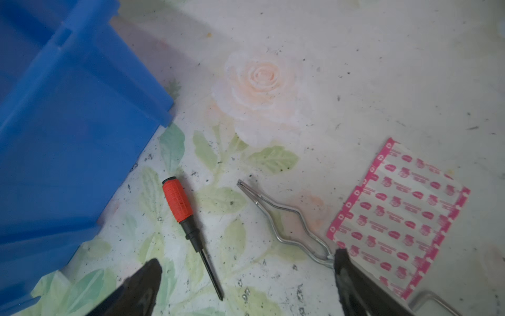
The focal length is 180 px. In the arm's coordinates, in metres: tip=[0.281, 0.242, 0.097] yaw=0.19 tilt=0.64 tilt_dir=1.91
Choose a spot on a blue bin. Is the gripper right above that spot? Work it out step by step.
Blue bin: at (68, 123)
Going straight down, the gripper lands at: (255, 233)
Offset right in the image ≈ -0.117 m
Offset up in the image ≈ 0.081 m
Image right, in the arm's axes = (cos(yaw), sin(yaw)) = (cos(0.19), sin(0.19)) = (0.982, 0.189)
Image up, in the arm's axes = (-sin(yaw), cos(yaw)) = (-0.189, 0.982)
Move = offset right × image right + offset up × image up = -0.117 × (0.982, 0.189) + 0.081 × (-0.189, 0.982) = (-0.130, 0.057) m
Goal = tip + move = (0.281, 0.242) + (-0.130, 0.057) = (0.151, 0.299) m
Length of the move = √((-0.130)² + 0.057²) = 0.142 m
Lined up (within 0.02 m)? 0.142 ≥ 0.02, so no
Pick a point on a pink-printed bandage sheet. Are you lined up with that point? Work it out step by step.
Pink-printed bandage sheet: at (396, 213)
Going straight down, the gripper lands at: (255, 233)
Offset right in the image ≈ 0.137 m
Offset up in the image ≈ 0.019 m
Image right, in the arm's axes = (cos(yaw), sin(yaw)) = (cos(0.19), sin(0.19)) = (0.982, 0.189)
Image up, in the arm's axes = (-sin(yaw), cos(yaw)) = (-0.189, 0.982)
Move = offset right × image right + offset up × image up = 0.137 × (0.982, 0.189) + 0.019 × (-0.189, 0.982) = (0.131, 0.045) m
Goal = tip + move = (0.281, 0.242) + (0.131, 0.045) = (0.412, 0.287) m
Length of the move = √(0.131² + 0.045²) = 0.139 m
Lined up (within 0.02 m)? 0.139 ≥ 0.02, so no
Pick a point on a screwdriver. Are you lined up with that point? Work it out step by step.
Screwdriver: at (188, 218)
Going straight down, the gripper lands at: (255, 233)
Offset right in the image ≈ -0.064 m
Offset up in the image ≈ 0.015 m
Image right, in the arm's axes = (cos(yaw), sin(yaw)) = (cos(0.19), sin(0.19)) = (0.982, 0.189)
Image up, in the arm's axes = (-sin(yaw), cos(yaw)) = (-0.189, 0.982)
Move = offset right × image right + offset up × image up = -0.064 × (0.982, 0.189) + 0.015 × (-0.189, 0.982) = (-0.066, 0.003) m
Goal = tip + move = (0.281, 0.242) + (-0.066, 0.003) = (0.215, 0.245) m
Length of the move = √((-0.066)² + 0.003²) = 0.066 m
Lined up (within 0.02 m)? 0.066 ≥ 0.02, so no
